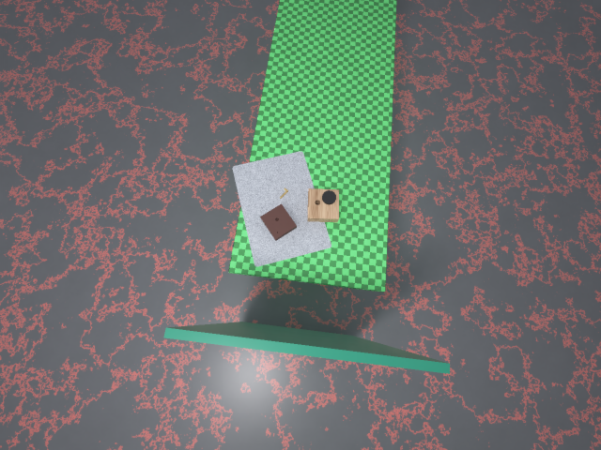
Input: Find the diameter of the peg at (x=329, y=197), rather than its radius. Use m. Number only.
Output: 0.05
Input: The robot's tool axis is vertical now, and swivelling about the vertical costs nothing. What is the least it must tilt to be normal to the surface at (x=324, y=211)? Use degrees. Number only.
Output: 0
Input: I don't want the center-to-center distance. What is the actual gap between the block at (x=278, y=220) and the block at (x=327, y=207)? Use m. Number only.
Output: 0.05
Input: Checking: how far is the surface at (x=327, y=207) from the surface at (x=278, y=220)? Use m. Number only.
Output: 0.19
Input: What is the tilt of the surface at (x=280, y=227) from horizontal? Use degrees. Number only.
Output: 1
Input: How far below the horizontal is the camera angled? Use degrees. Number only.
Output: 73
